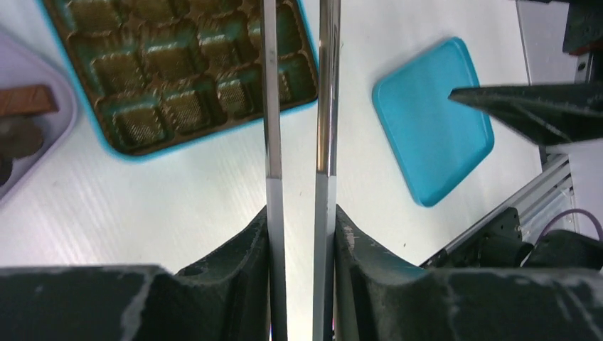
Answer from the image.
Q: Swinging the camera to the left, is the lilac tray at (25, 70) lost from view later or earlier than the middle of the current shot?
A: later
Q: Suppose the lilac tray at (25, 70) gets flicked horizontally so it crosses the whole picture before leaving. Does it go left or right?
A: right
